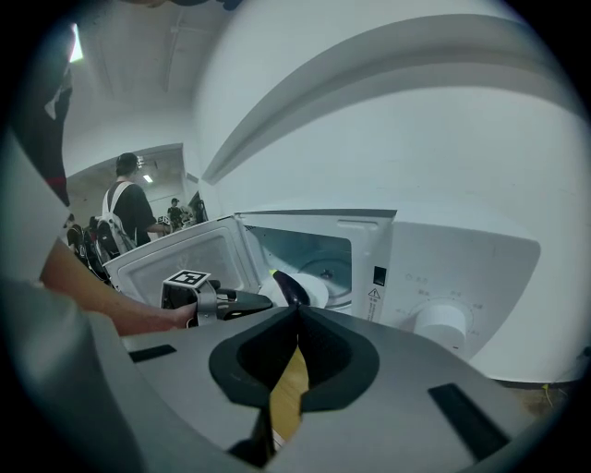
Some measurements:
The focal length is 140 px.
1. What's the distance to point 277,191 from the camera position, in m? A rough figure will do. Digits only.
0.93
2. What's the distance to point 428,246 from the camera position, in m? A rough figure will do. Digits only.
0.06
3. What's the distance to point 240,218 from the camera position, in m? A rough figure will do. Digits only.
0.33
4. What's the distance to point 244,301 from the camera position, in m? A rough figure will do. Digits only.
0.22
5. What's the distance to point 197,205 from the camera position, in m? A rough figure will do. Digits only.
2.01
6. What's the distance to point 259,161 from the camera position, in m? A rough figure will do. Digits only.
0.96
